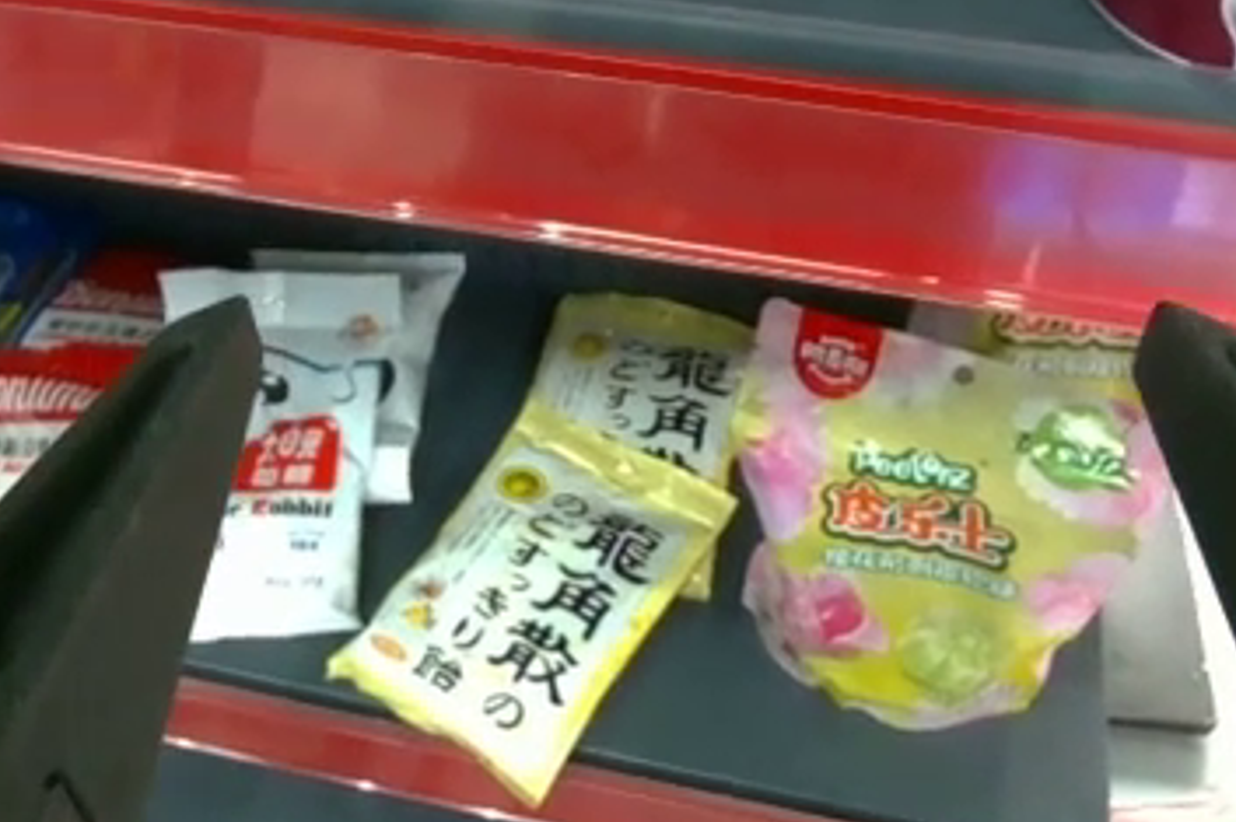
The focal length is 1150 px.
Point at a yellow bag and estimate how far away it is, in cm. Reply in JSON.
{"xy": [505, 634], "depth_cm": 57.0}
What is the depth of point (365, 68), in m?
0.241
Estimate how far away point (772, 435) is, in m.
0.499
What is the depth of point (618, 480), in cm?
63.5
